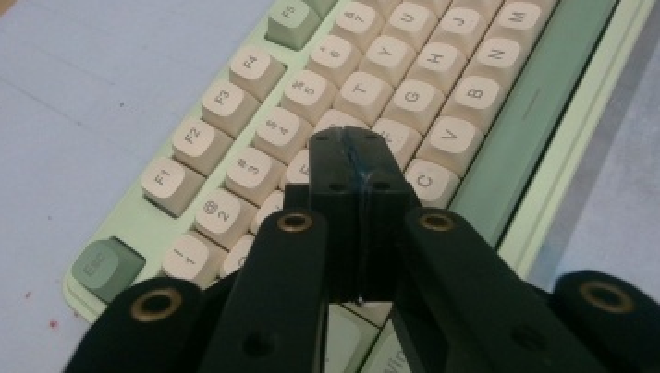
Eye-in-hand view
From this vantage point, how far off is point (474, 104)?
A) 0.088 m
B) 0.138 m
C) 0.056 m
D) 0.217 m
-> B)
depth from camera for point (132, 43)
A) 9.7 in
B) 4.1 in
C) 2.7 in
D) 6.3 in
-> A)
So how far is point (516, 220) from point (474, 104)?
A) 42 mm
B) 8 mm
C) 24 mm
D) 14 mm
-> A)
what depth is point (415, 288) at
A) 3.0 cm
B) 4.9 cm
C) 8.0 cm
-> C)
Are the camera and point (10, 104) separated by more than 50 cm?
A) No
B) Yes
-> A)
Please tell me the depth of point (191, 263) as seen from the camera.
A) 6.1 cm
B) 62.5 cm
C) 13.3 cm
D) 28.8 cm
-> C)
